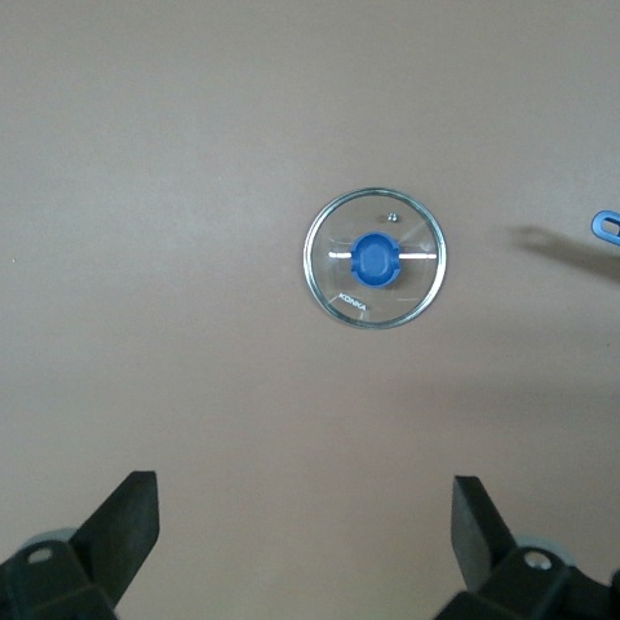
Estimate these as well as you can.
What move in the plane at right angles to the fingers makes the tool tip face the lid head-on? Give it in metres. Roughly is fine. right: 0.05 metres / up: 0.10 metres
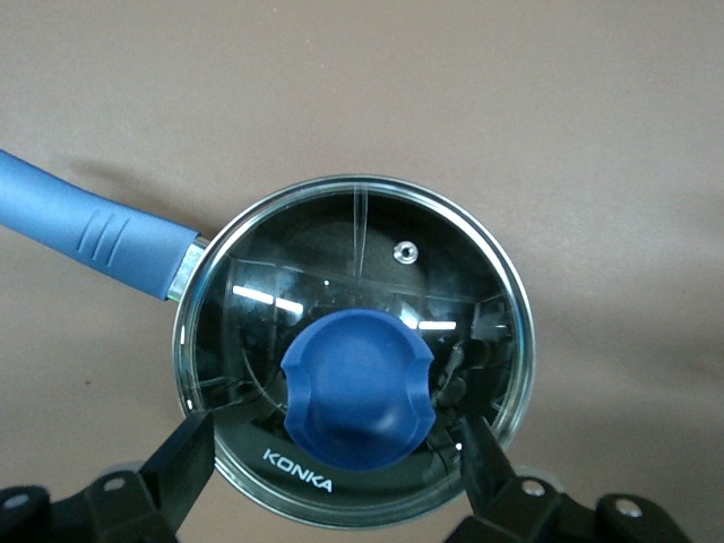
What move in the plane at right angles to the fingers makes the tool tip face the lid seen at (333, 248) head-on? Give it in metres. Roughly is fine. left: 0.00 metres / up: 0.07 metres
